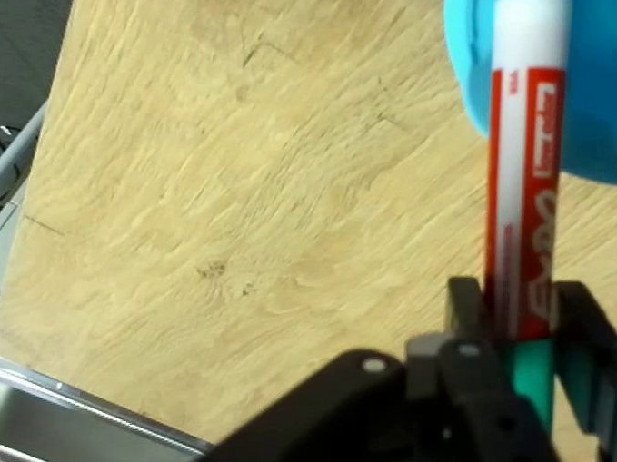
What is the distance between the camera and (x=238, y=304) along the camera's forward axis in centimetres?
45.9

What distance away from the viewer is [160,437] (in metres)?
0.776

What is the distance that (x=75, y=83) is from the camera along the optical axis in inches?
13.28

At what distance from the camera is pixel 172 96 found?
1.055ft

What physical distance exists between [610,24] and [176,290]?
35.8 centimetres

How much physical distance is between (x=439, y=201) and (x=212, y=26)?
0.130m

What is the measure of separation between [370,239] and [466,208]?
0.062 meters

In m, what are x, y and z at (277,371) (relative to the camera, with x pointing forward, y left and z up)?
(0.529, 0.024, -0.112)

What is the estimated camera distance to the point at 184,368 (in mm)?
574

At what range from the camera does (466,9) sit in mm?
164

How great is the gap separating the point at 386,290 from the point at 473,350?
0.275 meters

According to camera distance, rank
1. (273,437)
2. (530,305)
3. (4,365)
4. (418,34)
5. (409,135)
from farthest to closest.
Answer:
(4,365) → (409,135) → (418,34) → (530,305) → (273,437)

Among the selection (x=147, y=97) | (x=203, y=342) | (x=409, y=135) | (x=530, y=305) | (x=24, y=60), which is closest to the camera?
(x=530, y=305)

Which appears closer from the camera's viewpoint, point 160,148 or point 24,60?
point 160,148

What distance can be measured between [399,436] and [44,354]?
593 mm

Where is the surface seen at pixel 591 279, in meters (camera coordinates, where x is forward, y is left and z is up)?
(0.312, -0.138, -0.023)

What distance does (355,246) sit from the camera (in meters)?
0.370

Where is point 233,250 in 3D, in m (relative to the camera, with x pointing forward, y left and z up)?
(0.410, 0.045, -0.012)

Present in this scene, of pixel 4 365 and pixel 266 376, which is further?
pixel 4 365

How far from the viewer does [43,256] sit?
19.27 inches

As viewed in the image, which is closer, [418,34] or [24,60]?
[418,34]

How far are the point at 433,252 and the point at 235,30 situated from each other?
0.153m

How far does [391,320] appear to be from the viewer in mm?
422
